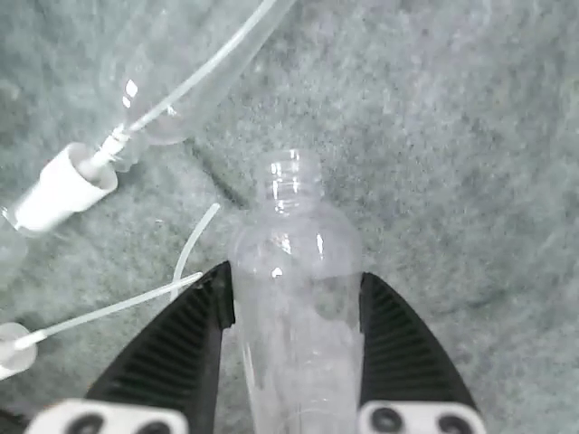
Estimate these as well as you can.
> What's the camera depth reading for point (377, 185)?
Approximately 7.4 in.
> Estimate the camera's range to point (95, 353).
Approximately 7.9 in.
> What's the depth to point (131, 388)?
Approximately 3.3 in.
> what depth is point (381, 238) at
Approximately 7.7 in.
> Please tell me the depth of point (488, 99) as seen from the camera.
Approximately 7.2 in.
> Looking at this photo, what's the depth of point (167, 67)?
Approximately 6.7 in.
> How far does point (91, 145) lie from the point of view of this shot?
Approximately 6.8 in.
